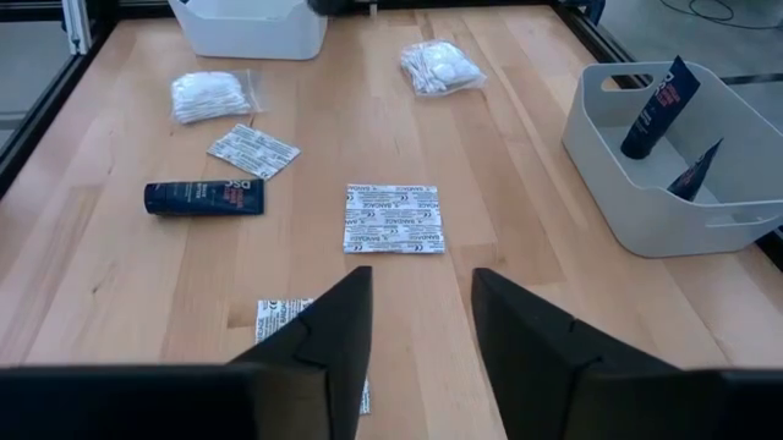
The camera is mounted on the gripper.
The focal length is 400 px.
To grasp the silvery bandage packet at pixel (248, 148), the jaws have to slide left.
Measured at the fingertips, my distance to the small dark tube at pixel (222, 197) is 31.4 cm.
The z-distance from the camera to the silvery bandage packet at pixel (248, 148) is 43.6 cm.
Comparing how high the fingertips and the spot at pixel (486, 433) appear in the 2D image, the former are higher.
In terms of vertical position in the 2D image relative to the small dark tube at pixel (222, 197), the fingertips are further down.
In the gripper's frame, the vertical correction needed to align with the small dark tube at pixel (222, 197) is 5.6 cm down.
